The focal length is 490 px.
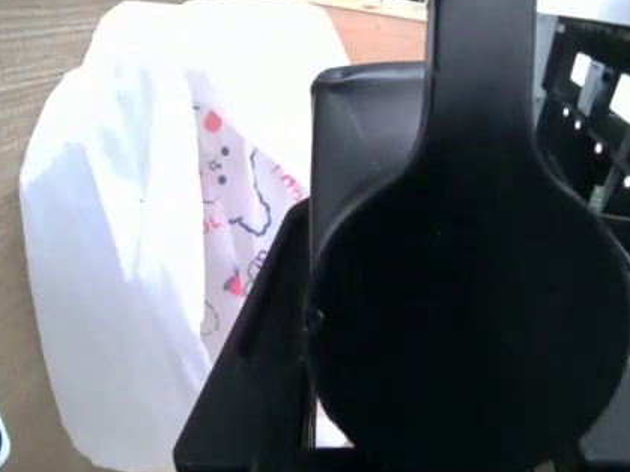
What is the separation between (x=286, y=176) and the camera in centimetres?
36.7

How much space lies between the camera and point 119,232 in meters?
0.230

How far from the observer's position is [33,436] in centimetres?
33.0

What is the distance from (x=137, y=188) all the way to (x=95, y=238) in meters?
0.038

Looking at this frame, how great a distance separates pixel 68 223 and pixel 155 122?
7.6cm

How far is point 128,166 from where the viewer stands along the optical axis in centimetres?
22.7

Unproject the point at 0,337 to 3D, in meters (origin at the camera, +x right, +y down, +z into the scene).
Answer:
(-0.173, 0.056, 0.284)

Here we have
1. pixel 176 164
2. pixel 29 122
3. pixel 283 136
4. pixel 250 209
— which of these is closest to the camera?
pixel 176 164

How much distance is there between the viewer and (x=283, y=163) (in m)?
0.343

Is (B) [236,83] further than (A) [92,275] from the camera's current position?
Yes

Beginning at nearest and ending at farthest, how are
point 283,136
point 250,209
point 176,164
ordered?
1. point 176,164
2. point 283,136
3. point 250,209

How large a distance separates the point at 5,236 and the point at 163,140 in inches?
4.73

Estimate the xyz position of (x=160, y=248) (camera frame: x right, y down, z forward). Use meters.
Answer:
(-0.066, 0.006, 0.217)

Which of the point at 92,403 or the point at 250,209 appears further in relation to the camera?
the point at 250,209

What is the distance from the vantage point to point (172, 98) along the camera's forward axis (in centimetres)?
21.5

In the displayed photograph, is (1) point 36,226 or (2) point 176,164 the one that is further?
(1) point 36,226

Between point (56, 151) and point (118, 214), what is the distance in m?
0.055

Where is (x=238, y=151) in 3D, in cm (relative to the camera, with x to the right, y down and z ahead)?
(-5.6, -6.3, 37.1)

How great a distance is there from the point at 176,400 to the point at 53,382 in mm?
116

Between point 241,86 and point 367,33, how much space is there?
0.416m

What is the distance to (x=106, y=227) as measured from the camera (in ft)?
0.776

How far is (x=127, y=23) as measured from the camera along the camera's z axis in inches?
11.72

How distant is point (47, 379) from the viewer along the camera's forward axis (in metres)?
0.330
